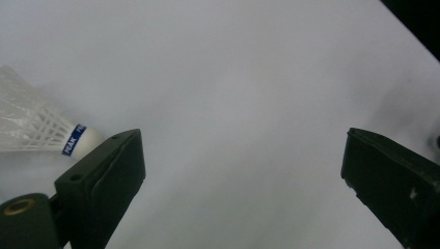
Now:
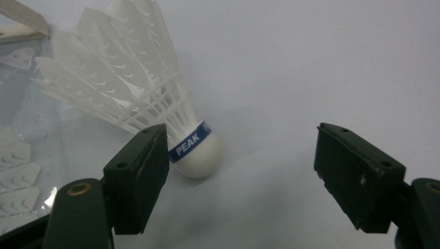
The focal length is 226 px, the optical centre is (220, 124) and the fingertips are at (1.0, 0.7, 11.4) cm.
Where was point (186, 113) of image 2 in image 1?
[66, 125]
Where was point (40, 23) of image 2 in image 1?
out of view
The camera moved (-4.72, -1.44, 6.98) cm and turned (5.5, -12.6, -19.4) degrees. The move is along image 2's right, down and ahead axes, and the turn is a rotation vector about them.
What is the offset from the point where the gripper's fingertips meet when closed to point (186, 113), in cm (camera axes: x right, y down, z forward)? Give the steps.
Match in image 1: (66, 125)
Lens distortion: small
Without the rotation = (66, 125) rotated by (-5.5, 12.6, 19.4) degrees = (134, 107)
Parallax in x = 134 − 186 = -52 px
Pixels from centre = 134 − 220 = -86 px
Depth = (focal length × move right − pixels from centre × move ahead) / parallax = (226 × (-4.72) − (-86) × 6.98) / (-52) = (-1066.72 − (-600.28)) / (-52) = -466.44 / (-52) = 9.0 cm
Right of the camera = (x − centre x) × depth / focal length = (186 − 220) × 9.0 / 226 = -1.4 cm
Down from the camera = (y − centre y) × depth / focal length = (113 − 124) × 9.0 / 226 = -0.4 cm
Offset = (right, down, depth) − fingertips = (-1.4, -0.4, 9.0) − (1.0, 0.7, 11.4) = (-2.4, -1.1, -2.4) cm
Between the fingers? no
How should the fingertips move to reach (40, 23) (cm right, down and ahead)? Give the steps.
Match in image 1: out of view, so can't triangulate
Estimated depth ≈ 12.9 cm
Right of the camera = (x − centre x) × depth / focal length = (40 − 220) × 12.9 / 226 = -10.3 cm
Down from the camera = (y − centre y) × depth / focal length = (23 − 124) × 12.9 / 226 = -5.8 cm
Offset = (right, down, depth) − fingertips = (-10.3, -5.8, 12.9) − (1.0, 0.7, 11.4) = (-11.3, -6.5, 1.5) cm
Between the fingers? no
